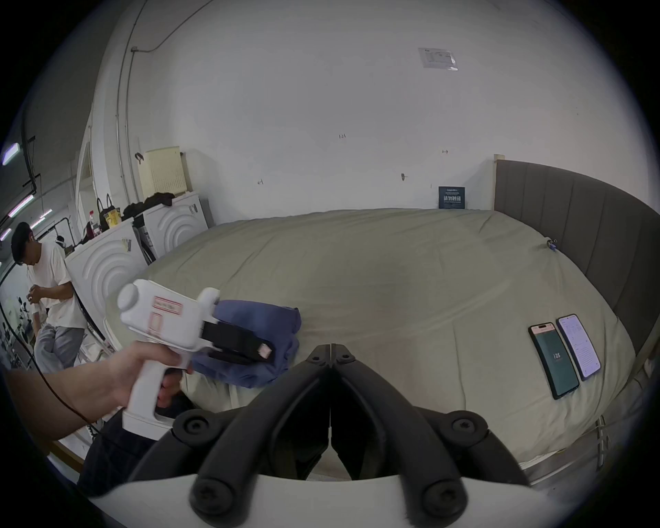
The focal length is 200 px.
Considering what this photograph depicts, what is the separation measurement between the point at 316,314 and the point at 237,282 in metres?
0.308

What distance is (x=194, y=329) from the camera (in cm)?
18.4

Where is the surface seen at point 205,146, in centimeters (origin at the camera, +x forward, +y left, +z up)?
(124.9, 106.7, 100.8)

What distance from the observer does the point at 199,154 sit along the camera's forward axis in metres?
1.297

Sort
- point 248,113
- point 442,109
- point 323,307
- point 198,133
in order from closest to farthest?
point 323,307, point 442,109, point 248,113, point 198,133

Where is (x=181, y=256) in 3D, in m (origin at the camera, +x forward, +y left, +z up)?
(0.879, 0.823, 0.044)

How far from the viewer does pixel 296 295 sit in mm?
465

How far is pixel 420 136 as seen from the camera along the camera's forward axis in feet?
2.971

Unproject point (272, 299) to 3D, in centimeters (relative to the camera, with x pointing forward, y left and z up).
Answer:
(46.0, 14.2, -8.7)

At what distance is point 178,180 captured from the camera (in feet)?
4.243

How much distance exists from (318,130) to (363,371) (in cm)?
130.7

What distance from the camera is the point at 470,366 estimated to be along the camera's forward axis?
228 millimetres

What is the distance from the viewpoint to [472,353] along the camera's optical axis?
245 millimetres

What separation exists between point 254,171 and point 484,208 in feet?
5.327

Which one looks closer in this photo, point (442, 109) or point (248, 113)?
point (442, 109)

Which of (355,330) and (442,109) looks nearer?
(355,330)

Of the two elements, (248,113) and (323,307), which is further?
(248,113)

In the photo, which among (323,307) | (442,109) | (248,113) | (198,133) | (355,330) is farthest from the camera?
(198,133)

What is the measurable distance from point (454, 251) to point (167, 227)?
168.7 centimetres

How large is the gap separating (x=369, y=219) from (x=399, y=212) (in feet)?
0.640

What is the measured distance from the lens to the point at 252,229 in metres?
1.073

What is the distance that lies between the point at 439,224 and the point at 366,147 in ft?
2.165

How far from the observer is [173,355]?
171 millimetres
